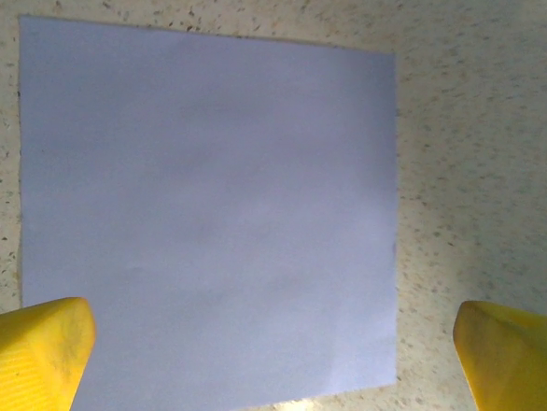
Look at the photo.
The paper located at (209, 175), left or right of the fingertips, and how much (centimetres)? Count right as positive.

-3.2

Tool tip moves 20 cm along its heading. Still short of the paper located at (209, 175) afterwards?

nope

